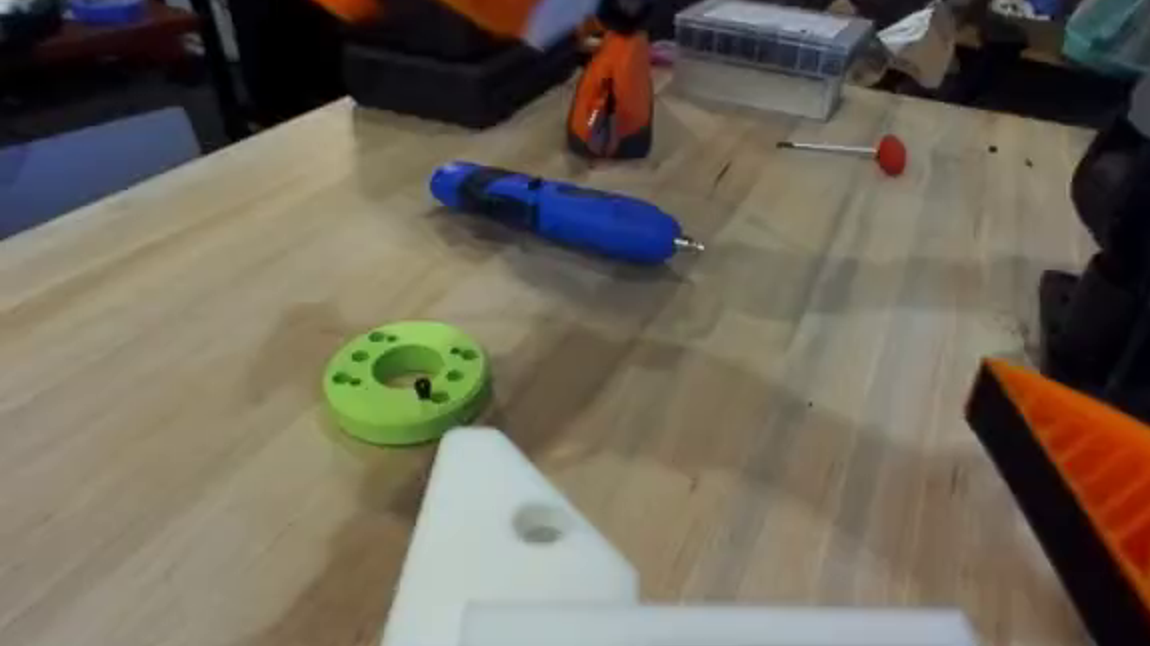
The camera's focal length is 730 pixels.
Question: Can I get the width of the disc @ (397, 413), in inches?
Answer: 3.4

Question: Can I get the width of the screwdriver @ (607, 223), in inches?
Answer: 1.7

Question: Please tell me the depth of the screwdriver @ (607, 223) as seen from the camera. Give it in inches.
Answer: 20.5

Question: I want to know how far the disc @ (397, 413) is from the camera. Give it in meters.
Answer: 0.377

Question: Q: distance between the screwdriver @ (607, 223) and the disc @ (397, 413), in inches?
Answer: 8.5

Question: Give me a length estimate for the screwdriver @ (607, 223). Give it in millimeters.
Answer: 223

